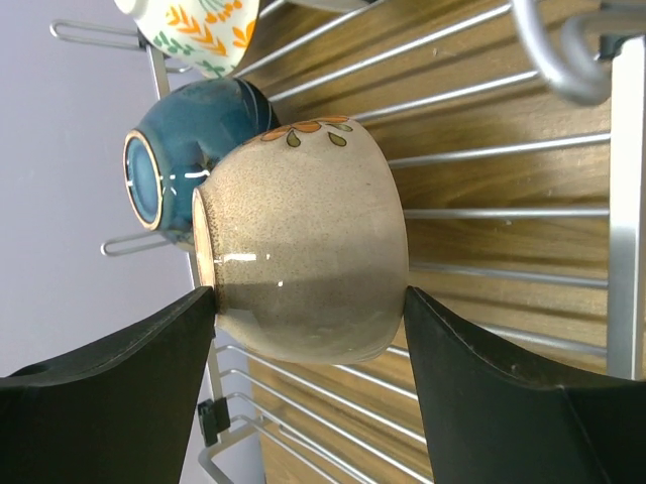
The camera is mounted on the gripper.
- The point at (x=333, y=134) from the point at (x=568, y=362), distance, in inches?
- about 5.9 inches
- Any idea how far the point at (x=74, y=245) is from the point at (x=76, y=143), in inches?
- about 3.7 inches
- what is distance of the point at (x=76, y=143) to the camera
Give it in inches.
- about 14.0 inches
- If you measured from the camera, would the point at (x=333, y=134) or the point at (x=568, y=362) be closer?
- the point at (x=333, y=134)
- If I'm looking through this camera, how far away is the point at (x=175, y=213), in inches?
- about 8.7 inches
